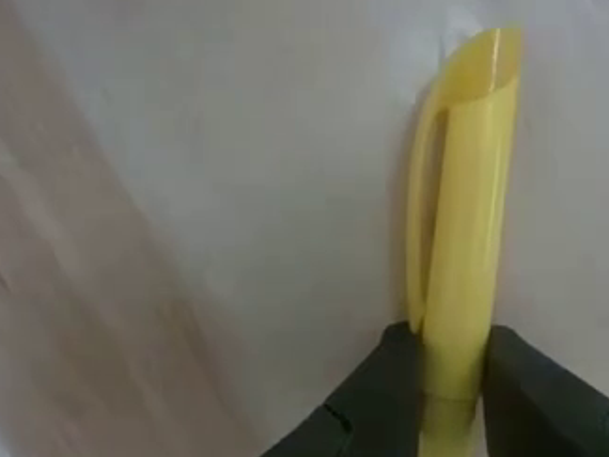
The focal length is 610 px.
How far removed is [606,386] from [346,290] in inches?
1.99

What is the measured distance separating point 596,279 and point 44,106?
0.098m

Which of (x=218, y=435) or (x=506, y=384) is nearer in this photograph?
(x=506, y=384)

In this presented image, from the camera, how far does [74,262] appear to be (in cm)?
10.7

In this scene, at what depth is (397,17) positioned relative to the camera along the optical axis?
103 mm

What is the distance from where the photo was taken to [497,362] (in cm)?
8.8

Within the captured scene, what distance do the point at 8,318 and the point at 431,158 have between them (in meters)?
0.075

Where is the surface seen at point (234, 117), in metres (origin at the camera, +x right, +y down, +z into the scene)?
(-0.011, -0.018, 0.105)

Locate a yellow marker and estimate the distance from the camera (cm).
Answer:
(455, 266), 9.3 cm

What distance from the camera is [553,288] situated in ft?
0.339

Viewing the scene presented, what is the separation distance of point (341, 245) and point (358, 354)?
19 millimetres

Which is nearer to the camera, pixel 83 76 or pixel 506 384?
pixel 506 384

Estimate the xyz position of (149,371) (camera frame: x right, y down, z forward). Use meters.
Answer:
(-0.026, 0.024, 0.107)

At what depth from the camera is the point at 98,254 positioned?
0.107 m

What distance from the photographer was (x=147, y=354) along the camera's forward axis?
107 millimetres

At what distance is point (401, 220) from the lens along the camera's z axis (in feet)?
0.341

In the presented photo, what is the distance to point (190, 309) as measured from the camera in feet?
0.348
